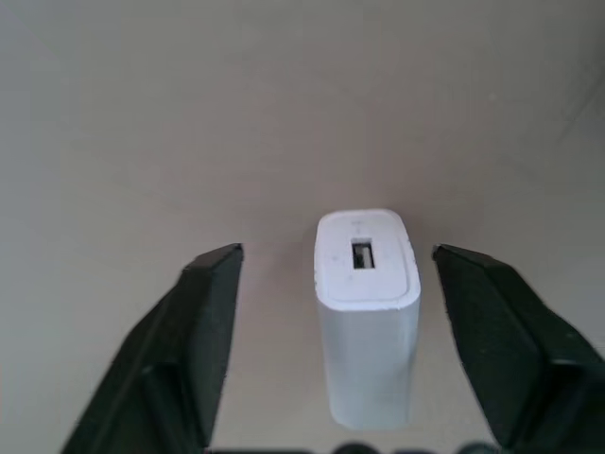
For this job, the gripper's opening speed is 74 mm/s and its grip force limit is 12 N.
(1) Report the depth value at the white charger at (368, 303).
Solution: About 8.2 cm from the camera.
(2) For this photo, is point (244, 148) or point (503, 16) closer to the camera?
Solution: Pretty sure it's point (503, 16).
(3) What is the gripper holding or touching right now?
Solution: The gripper doesn't appear to be holding anything; its fingers are open on either side of a white block-shaped object.
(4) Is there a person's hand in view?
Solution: No, there isn't.
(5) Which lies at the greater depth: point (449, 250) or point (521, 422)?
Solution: Point (449, 250).
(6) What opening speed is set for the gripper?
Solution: The opening speed is set to 74 mm/s.
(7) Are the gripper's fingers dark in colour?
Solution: Yes, they are dark.
